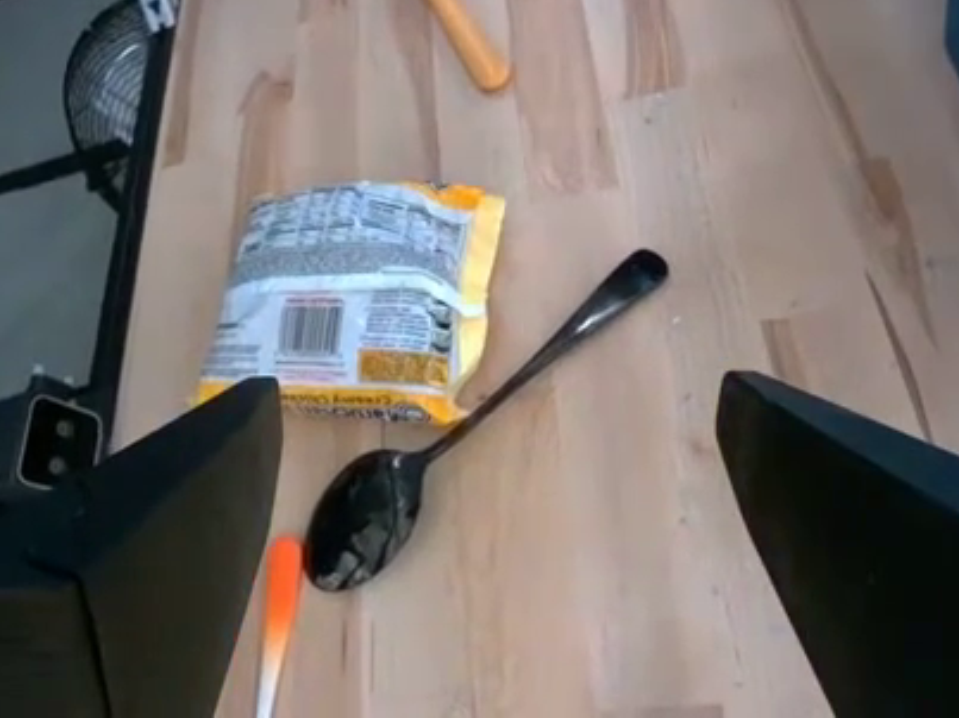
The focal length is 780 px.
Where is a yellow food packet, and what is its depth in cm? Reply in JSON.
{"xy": [353, 303], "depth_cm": 33.4}
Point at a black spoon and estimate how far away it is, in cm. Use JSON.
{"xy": [370, 519], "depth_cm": 32.0}
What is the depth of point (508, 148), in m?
0.395
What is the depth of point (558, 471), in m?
0.315
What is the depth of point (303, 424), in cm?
36.3
